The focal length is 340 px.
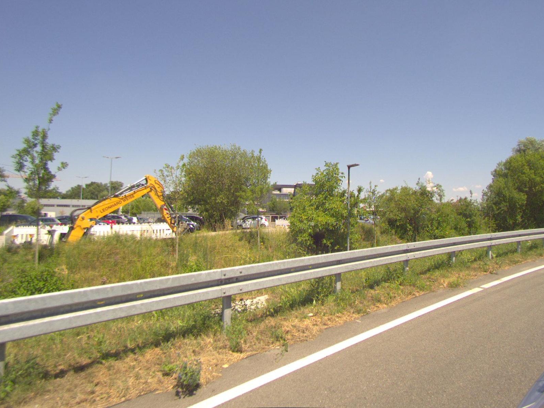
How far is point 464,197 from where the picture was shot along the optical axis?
28881 mm

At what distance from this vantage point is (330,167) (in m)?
18.1

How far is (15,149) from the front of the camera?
9.75 m

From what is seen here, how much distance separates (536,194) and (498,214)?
9.92 m

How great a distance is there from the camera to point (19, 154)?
9745 millimetres

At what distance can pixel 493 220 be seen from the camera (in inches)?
1262

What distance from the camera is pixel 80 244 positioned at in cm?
1193

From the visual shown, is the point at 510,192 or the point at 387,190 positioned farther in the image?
the point at 510,192

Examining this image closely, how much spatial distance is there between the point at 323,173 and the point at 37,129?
11906mm

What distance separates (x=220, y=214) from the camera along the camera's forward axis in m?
34.6

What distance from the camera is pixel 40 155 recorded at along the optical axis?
1025cm

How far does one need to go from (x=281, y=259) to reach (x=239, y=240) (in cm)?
209

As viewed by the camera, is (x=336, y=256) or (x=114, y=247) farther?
(x=336, y=256)

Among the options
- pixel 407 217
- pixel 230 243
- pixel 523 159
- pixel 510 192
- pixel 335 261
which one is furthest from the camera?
pixel 523 159

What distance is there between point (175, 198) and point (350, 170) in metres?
8.51

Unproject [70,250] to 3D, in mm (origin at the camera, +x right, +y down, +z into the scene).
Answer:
(-6181, 1385, 10680)

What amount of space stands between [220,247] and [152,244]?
8.96 ft

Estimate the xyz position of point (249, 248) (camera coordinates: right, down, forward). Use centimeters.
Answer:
(-102, 194, 1553)

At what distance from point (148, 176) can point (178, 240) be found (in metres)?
5.51

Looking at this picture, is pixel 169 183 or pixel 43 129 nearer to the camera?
pixel 43 129

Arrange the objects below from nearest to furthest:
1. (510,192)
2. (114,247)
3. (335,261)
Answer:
(114,247) → (335,261) → (510,192)

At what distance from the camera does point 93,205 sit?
52.7 ft

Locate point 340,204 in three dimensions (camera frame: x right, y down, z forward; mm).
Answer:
(3309, 12, 16057)
